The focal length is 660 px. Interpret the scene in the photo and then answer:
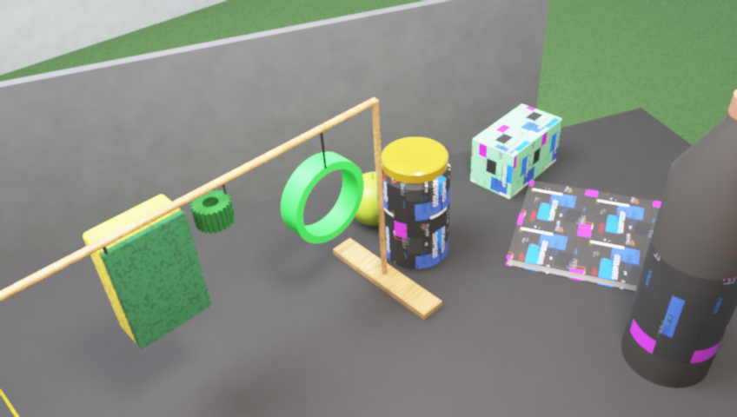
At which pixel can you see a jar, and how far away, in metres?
(416, 201), 0.752 metres

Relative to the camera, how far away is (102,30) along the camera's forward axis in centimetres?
315.5

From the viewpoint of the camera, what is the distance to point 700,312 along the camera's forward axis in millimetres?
602

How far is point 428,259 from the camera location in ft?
2.659

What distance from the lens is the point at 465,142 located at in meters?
1.436

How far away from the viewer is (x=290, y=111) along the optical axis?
124.9 cm

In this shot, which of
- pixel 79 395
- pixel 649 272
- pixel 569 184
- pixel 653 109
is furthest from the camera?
pixel 653 109

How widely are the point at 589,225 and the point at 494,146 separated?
0.161 meters

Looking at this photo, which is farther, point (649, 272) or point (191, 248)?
point (649, 272)

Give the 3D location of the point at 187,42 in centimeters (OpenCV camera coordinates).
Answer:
(-85.2, -78.3, 311.7)

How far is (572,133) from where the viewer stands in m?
1.043

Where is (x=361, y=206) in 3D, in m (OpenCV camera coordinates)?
(-0.010, -0.003, 0.856)

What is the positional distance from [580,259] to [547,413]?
0.725ft

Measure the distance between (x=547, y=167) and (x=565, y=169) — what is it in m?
0.025

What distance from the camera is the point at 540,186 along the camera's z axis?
923 millimetres

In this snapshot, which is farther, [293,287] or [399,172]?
[293,287]

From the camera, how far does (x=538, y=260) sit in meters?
0.809

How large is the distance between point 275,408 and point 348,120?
2.400 feet
